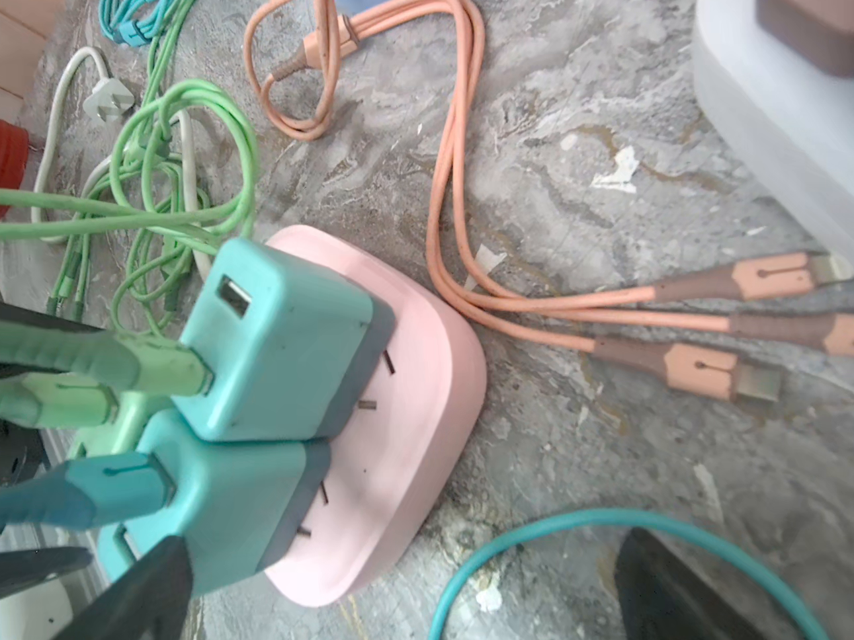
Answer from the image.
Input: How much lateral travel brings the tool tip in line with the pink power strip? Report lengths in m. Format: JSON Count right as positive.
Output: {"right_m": 0.003}
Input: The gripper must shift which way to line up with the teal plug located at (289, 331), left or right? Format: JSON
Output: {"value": "left"}
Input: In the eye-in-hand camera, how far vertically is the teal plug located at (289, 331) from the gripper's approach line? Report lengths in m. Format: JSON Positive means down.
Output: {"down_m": -0.040}
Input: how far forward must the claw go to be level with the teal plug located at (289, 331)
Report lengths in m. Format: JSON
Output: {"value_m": 0.022}
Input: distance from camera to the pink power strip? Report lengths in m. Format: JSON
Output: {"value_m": 0.119}
